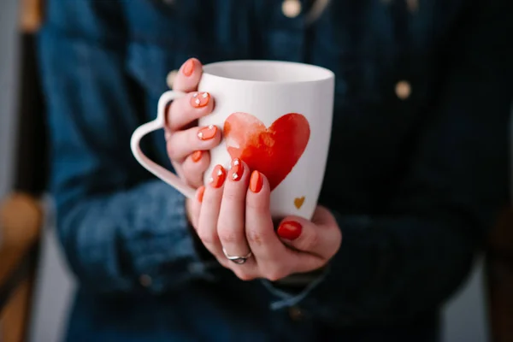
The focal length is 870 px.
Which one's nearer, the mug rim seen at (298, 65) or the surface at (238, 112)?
surface at (238, 112)
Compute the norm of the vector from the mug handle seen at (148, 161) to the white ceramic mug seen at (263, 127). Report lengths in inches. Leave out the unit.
3.5
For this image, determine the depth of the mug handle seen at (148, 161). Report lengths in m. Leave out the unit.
0.580
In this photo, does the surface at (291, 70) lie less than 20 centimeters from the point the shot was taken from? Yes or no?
no
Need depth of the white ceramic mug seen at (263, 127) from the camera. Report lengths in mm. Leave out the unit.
541
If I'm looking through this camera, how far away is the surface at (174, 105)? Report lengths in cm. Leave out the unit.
56.1
